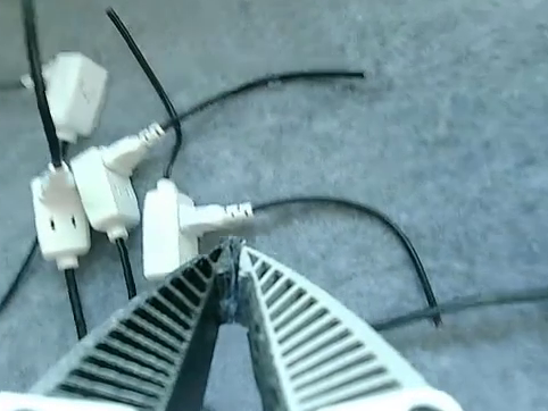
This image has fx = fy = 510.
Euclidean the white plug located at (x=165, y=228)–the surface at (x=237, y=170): 5.2 centimetres
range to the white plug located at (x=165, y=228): 26.4 centimetres
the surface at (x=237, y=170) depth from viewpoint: 28.7 centimetres
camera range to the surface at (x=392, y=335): 24.0 centimetres
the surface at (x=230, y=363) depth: 26.4 centimetres
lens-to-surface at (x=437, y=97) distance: 25.6 centimetres
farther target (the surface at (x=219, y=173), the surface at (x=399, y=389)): the surface at (x=219, y=173)
